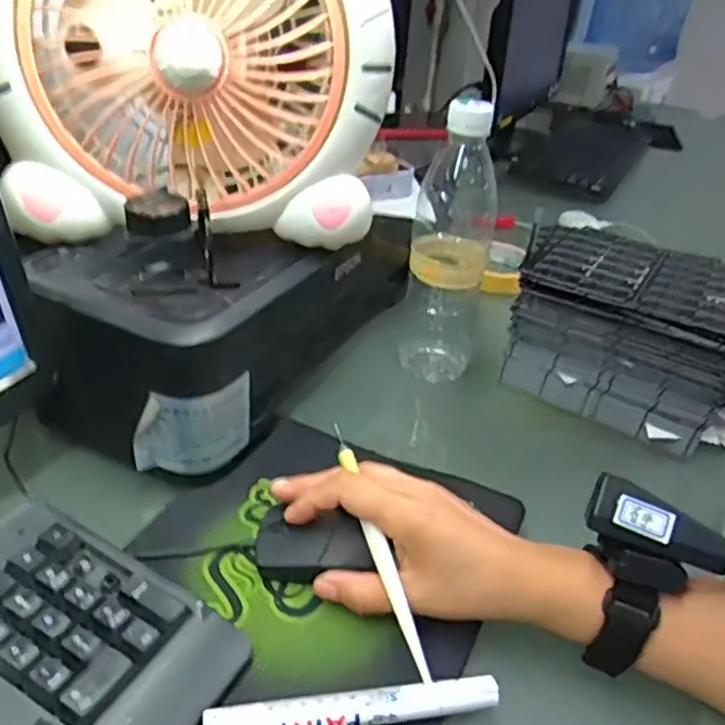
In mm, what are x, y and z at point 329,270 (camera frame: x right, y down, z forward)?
(-25, -70, 532)

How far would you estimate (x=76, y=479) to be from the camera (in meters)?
0.467

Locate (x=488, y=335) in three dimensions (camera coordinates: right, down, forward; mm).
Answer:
(144, -30, 793)

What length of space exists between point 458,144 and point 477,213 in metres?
0.054

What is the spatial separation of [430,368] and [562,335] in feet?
0.390

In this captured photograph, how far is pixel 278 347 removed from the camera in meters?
0.504

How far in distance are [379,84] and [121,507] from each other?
0.333 meters

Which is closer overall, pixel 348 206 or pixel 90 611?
pixel 90 611

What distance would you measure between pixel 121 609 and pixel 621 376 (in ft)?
1.317

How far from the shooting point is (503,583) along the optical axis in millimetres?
373

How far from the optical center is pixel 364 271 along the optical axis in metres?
0.593

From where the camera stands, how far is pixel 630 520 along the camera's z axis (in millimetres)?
362

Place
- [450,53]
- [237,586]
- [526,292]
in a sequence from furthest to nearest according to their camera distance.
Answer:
[450,53] → [526,292] → [237,586]

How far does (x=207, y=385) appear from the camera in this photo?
0.430 metres

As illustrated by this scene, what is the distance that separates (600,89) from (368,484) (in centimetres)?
153.8

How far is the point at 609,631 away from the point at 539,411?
25.5 cm

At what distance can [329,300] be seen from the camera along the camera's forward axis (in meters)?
0.541

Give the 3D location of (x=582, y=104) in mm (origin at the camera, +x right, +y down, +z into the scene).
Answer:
(523, -614, 1661)

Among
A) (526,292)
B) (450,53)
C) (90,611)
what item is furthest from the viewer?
(450,53)

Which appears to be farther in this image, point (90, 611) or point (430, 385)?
point (430, 385)

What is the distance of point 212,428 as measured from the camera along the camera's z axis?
0.453m

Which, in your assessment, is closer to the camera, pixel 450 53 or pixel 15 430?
pixel 15 430

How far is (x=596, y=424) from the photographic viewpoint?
22.66 inches
